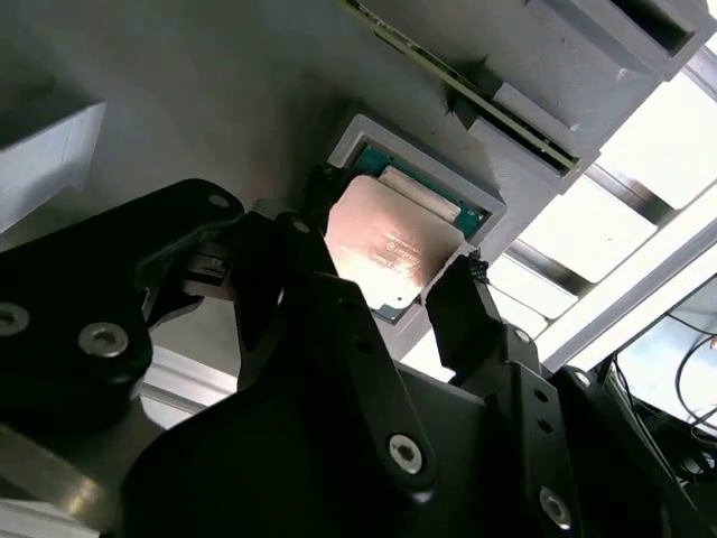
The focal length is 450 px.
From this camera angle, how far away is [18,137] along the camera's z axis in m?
0.109

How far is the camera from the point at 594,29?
112mm

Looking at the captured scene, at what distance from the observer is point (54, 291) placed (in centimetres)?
6.6

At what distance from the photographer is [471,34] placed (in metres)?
0.124

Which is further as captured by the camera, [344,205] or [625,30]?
[344,205]

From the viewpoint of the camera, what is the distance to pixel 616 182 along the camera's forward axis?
15.7cm

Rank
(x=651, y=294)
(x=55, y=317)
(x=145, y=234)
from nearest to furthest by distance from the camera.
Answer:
(x=55, y=317)
(x=145, y=234)
(x=651, y=294)

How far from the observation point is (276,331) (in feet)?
0.313

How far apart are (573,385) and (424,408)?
46 mm

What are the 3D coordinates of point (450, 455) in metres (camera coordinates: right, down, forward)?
(0.016, 0.031, 0.073)

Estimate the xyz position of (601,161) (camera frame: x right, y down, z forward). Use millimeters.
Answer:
(84, -36, 152)

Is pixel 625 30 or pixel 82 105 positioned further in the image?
pixel 82 105

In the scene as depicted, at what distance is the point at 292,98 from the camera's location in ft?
0.443

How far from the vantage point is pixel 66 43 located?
0.419ft

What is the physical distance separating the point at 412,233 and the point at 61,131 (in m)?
0.108

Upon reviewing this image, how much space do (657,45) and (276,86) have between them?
10.0cm
